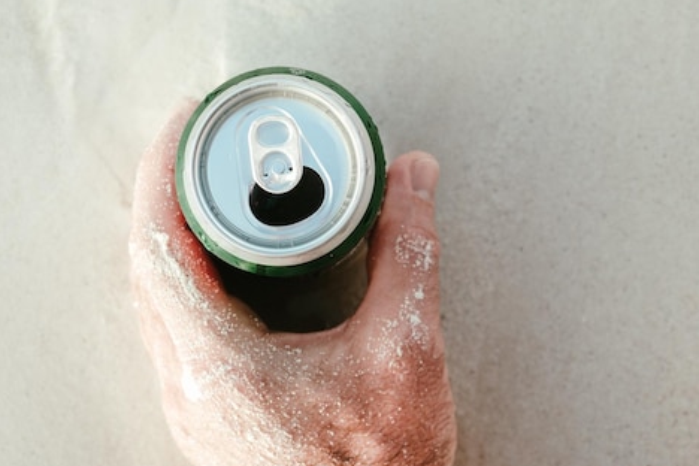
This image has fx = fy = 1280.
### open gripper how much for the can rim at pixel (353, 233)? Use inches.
2.6 inches

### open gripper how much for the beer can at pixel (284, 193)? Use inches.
2.6 inches

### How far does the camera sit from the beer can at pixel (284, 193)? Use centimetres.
40.4 centimetres

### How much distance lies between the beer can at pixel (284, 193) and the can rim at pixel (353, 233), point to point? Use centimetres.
2.5 centimetres

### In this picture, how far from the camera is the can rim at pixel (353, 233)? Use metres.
0.403 metres

